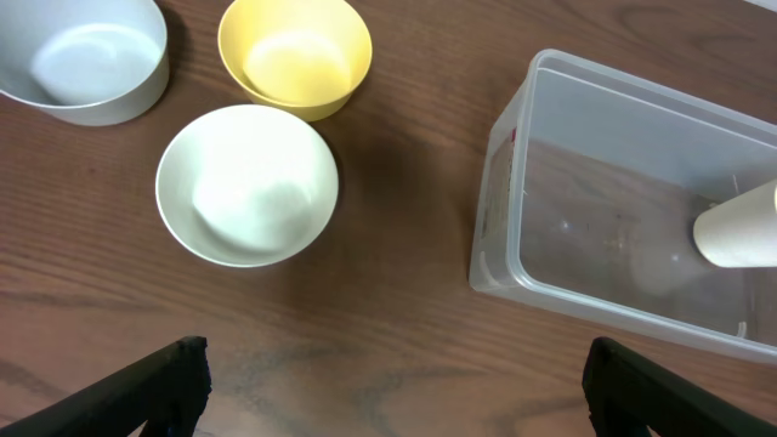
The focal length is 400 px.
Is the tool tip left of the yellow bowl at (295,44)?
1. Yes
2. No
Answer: 2
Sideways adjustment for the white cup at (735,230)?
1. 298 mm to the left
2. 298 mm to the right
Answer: 2
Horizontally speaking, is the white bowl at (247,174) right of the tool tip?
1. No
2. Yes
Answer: 1
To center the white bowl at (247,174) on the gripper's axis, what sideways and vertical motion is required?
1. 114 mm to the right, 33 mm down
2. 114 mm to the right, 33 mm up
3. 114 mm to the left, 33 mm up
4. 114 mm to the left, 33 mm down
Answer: 4
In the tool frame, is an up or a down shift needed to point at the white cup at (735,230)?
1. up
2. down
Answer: 2
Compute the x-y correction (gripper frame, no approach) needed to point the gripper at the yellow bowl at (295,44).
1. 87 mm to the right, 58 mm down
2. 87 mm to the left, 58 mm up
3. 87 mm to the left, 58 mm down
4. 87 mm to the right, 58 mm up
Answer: 2
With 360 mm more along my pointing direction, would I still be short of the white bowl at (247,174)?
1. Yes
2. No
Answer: 2
